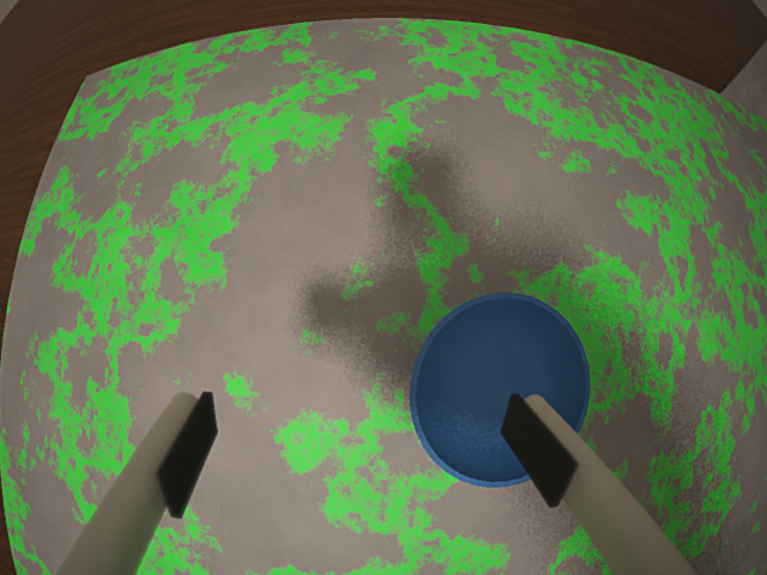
Compute the distance from the fingertips to the bowl near (483, 380). (Unit: centimetres) Use a full sentence.
Answer:
Measured from the fingertips, the bowl near (483, 380) is 12.0 centimeters away.
What translation of the gripper, in its own frame, lands the fingertips on the spot at (670, 486) in centimetres? Use a full sentence.
Answer:
The hand-frame displacement from the fingertips to the spot at (670, 486) is 21.7 centimeters right, 11.4 centimeters down and 3.1 centimeters forward.
tool tip to the spot at (657, 407), in tool frame
(Unit: centimetres) Use a full sentence.
Answer:
The move that takes the tool tip to the spot at (657, 407), in its own frame, is 19.7 centimeters right, 6.3 centimeters down and 6.0 centimeters forward.
how far to strafe and how far to raise or lower to aim at the spot at (66, 253)
(Unit: centimetres) Use a full sentence.
Answer:
The lateral and vertical move bringing the gripper in line with the spot at (66, 253) is 21.9 centimeters left and 1.7 centimeters up.
How far should the end effector advance along its axis to be level with the spot at (66, 253) in centimetres? Use a full sentence.
Answer:
The spot at (66, 253) lies ahead of the gripper tips, along the gripper axis, by 16.9 centimeters.
